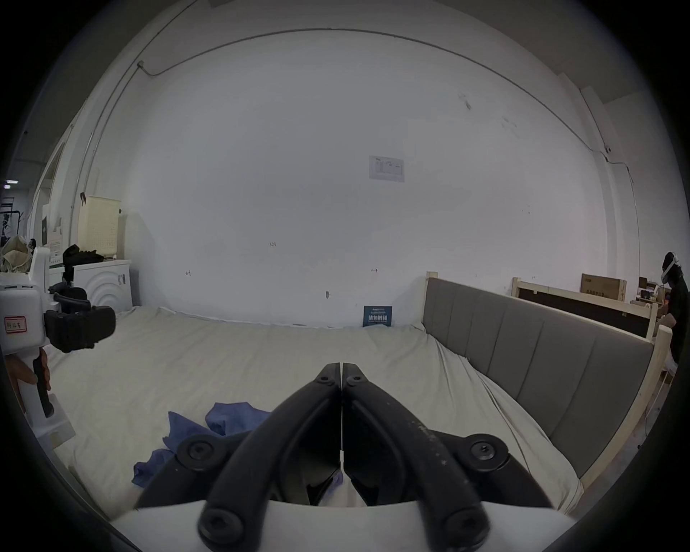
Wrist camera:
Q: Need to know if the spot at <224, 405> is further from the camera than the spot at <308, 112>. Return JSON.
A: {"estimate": false}
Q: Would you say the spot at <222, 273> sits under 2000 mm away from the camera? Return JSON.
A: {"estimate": true}
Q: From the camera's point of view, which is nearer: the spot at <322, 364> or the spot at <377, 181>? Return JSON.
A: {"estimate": "spot at <322, 364>"}
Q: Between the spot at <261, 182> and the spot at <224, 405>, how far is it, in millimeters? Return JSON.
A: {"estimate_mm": 1180}
